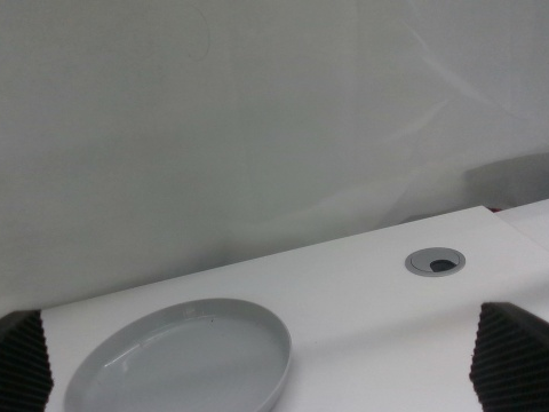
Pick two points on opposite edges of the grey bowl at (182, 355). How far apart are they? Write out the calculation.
Physical size ≈ 18.1 cm
Opposite edges: (89, 355), (289, 355)
Size in the image = 289 − 89 = 200 px
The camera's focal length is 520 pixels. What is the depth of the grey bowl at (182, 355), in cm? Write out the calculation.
Distance = focal length × physical size ÷ size in the image = 520 × 18.1 ÷ 200 = 47.1 cm
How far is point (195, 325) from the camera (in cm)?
50.5
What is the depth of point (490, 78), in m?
0.63
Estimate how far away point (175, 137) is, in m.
0.57
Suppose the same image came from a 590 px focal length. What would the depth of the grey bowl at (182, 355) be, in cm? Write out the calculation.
Distance = focal length × physical size ÷ size in the image = 590 × 18.1 ÷ 200 = 53.4 cm
